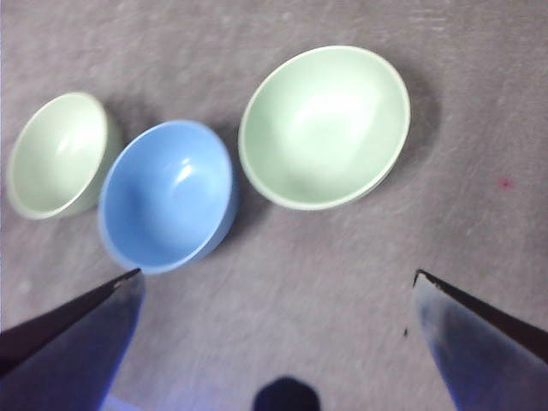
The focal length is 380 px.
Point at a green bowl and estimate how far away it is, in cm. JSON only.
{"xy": [324, 128], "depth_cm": 35.6}
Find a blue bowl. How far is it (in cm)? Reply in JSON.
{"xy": [168, 203], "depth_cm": 40.9}
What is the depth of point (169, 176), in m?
0.410
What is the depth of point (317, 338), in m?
0.316
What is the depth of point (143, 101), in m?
0.461
